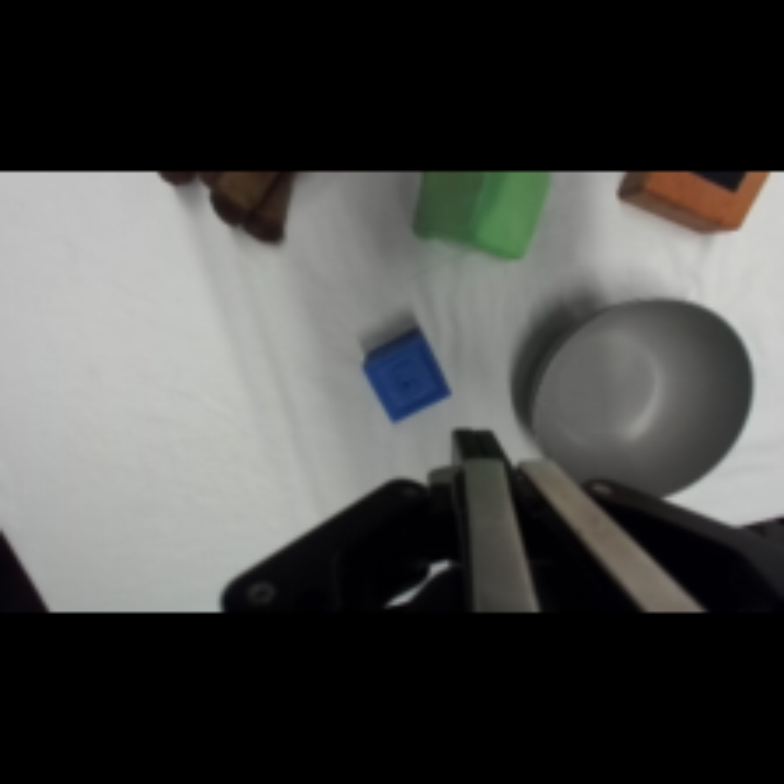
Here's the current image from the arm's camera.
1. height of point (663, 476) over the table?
4.1 cm
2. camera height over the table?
38.8 cm
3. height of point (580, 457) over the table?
2.0 cm
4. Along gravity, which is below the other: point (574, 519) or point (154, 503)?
point (154, 503)
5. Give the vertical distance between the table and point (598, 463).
2.1 cm
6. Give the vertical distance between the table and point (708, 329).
4.8 cm
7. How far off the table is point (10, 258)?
0.0 cm
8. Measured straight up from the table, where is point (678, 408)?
1.6 cm
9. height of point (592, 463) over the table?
2.2 cm
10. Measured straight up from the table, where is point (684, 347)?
2.2 cm
